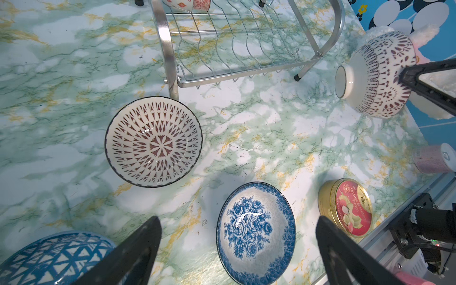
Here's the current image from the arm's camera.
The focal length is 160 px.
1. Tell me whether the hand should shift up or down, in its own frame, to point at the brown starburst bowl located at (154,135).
The gripper should go down.
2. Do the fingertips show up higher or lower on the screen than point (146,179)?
The fingertips are lower in the photo.
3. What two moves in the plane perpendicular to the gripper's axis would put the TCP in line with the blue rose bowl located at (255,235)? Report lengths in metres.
Shift 0.033m right and 0.168m down.
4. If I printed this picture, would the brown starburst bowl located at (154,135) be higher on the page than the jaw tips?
Yes.
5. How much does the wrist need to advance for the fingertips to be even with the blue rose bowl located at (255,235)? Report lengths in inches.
3.9in ahead.
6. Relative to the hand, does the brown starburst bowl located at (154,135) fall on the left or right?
I'd say left.
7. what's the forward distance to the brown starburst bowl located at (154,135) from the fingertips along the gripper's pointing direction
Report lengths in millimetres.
161mm ahead.
